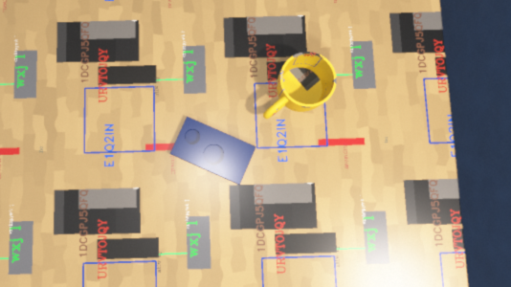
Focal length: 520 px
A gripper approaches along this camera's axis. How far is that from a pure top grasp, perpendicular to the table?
8°
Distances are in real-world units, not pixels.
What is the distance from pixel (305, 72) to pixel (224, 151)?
0.159 m
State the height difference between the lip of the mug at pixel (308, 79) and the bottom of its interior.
0.058 m
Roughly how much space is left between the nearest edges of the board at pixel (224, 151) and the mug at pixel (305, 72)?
0.041 m
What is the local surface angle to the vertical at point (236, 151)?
90°
